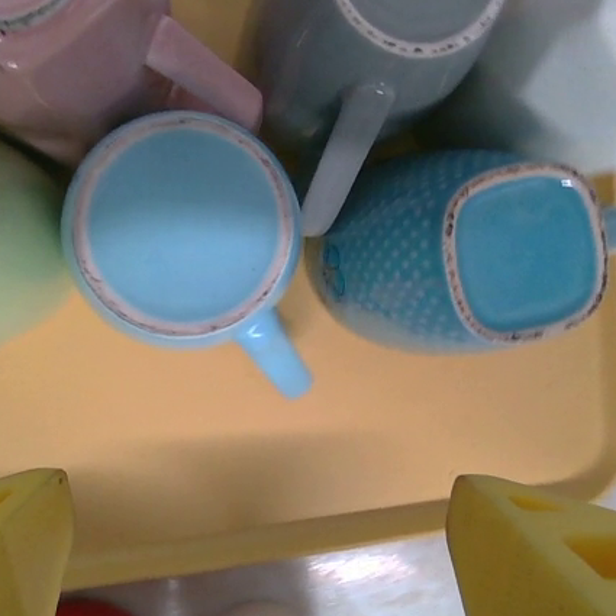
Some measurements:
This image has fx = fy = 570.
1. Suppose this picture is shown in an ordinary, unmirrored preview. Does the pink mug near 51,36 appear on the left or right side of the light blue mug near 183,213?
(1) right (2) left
(2)
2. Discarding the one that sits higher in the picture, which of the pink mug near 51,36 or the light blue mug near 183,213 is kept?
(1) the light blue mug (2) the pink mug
(1)
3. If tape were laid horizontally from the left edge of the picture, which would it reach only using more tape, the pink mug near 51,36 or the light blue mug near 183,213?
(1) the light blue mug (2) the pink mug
(1)
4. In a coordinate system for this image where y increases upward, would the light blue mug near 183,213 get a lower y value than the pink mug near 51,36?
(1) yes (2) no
(1)
